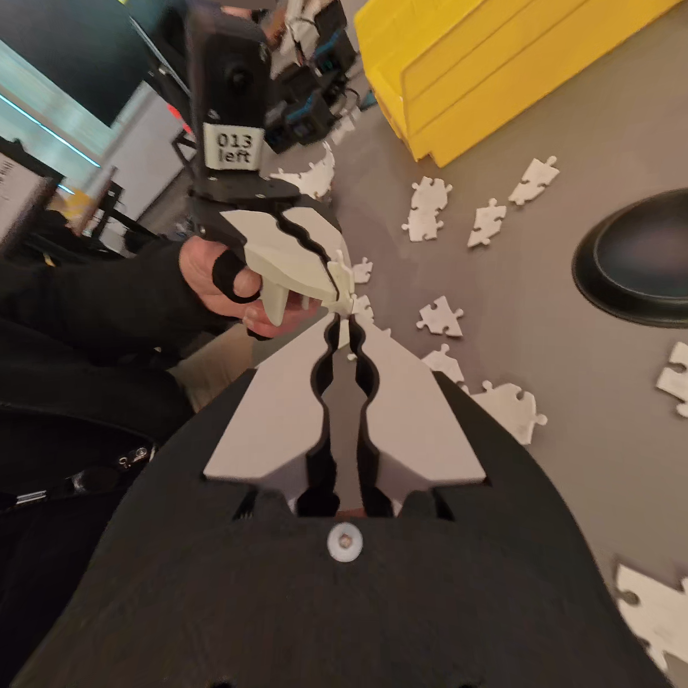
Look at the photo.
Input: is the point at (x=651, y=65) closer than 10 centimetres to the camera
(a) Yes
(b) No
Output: (b)
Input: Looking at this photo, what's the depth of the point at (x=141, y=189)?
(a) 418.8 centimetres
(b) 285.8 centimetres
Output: (a)
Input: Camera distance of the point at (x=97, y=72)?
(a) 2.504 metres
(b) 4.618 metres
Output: (a)
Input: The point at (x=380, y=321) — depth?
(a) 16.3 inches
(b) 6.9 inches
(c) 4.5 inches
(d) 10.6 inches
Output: (d)
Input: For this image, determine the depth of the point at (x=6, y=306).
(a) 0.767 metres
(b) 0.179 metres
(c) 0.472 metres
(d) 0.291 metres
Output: (d)
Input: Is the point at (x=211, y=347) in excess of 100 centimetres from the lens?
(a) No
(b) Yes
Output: (a)
